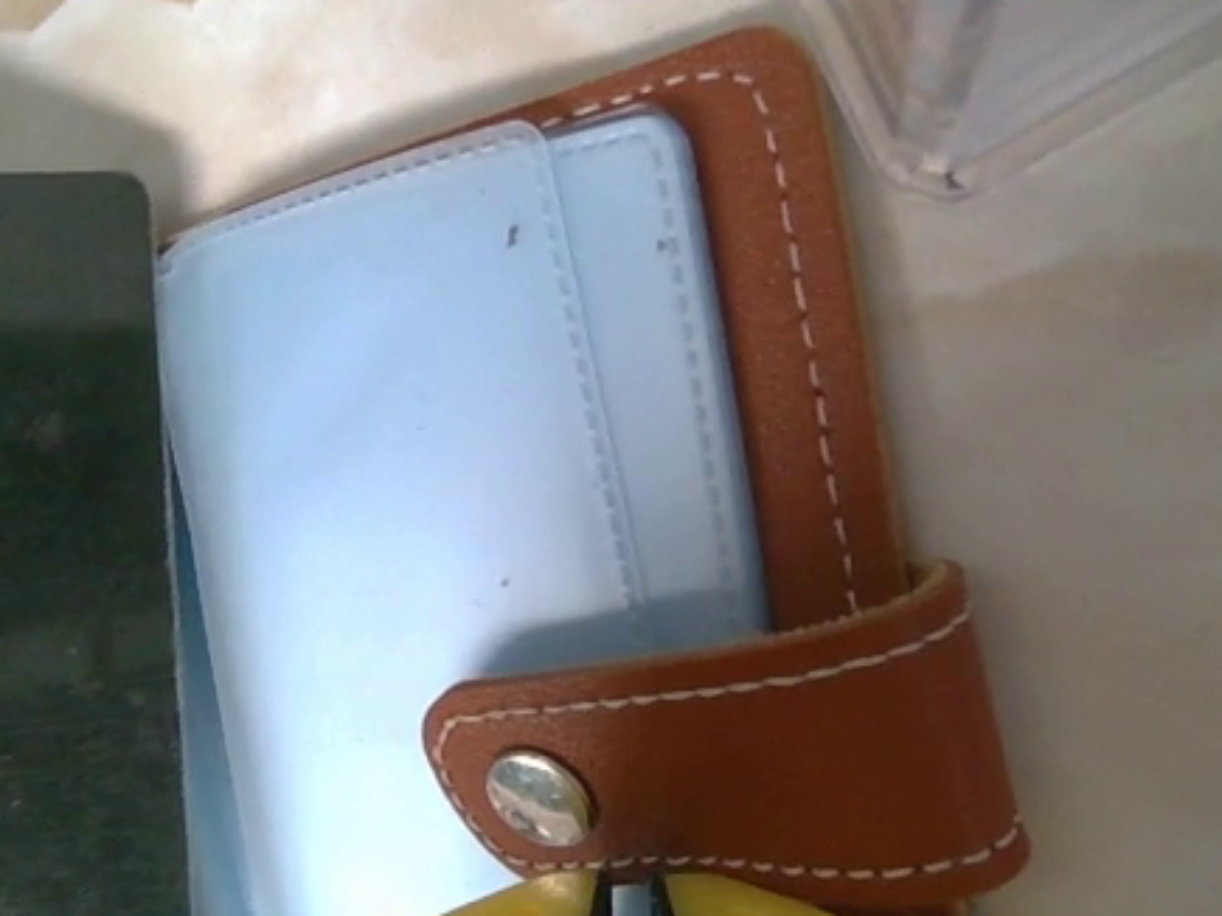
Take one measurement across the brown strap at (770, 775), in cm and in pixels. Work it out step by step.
True size ~ 4.2 cm
Opposite edges: (489, 846), (994, 720)
Size in the image = sqrt((994 - 489)**2 + (846 - 720)**2) = 520 px
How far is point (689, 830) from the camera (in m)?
0.084
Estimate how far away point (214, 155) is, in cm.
11.3
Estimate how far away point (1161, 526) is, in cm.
7.7
